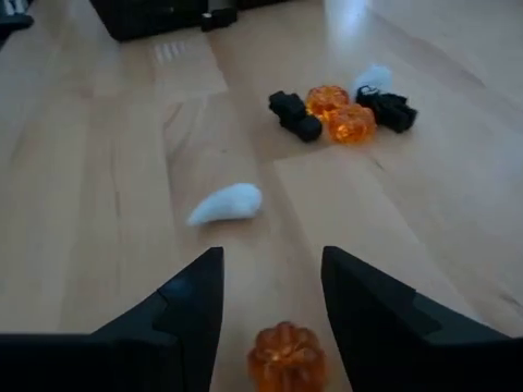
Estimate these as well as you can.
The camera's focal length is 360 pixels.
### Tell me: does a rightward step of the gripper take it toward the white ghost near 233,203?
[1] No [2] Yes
1

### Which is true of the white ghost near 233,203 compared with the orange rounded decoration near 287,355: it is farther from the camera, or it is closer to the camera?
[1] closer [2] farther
2

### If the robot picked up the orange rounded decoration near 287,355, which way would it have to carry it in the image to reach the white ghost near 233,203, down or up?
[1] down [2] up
2

